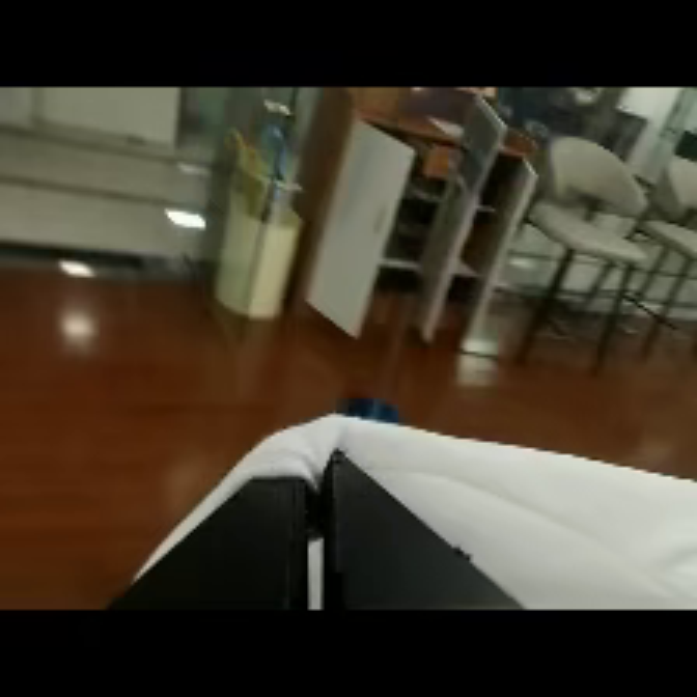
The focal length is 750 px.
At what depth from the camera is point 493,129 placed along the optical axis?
6.649ft

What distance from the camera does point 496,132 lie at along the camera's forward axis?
6.582ft
